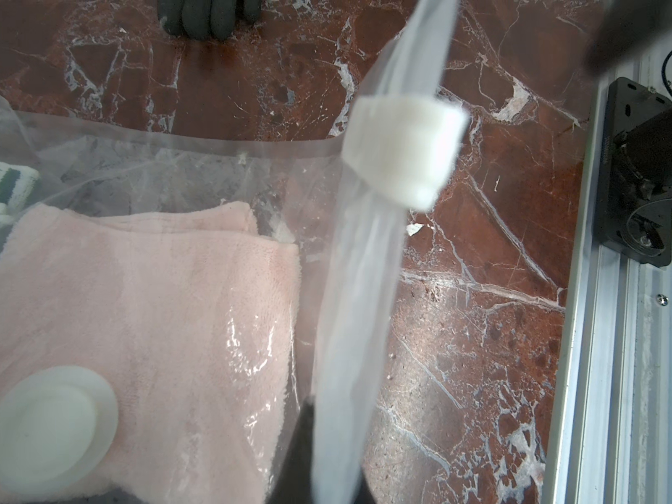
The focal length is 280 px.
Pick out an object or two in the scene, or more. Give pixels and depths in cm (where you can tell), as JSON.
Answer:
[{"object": "white round valve", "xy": [50, 427], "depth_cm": 13.7}, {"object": "pink folded towel", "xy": [139, 305], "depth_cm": 16.2}, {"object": "white slider clip", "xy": [401, 152]}]

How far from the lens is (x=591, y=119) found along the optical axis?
0.326 m

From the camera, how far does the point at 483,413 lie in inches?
8.79

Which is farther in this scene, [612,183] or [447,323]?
[612,183]

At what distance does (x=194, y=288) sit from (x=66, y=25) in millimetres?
278

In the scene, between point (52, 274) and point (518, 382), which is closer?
point (52, 274)

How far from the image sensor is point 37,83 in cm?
22.5

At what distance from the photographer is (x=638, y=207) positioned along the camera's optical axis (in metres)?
0.282

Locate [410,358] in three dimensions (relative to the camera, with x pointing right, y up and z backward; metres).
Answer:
(0.058, -0.078, -0.224)

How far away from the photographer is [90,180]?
0.212 metres

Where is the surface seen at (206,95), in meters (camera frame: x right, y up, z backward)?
(-0.118, 0.134, -0.251)

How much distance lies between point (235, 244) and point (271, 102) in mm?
152

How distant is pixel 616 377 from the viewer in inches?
9.84

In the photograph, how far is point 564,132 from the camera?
31.5 centimetres

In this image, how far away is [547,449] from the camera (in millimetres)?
225

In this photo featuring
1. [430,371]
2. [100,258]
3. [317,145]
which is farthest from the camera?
[317,145]

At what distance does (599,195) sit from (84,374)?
0.441 metres

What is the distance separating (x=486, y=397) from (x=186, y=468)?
213 millimetres
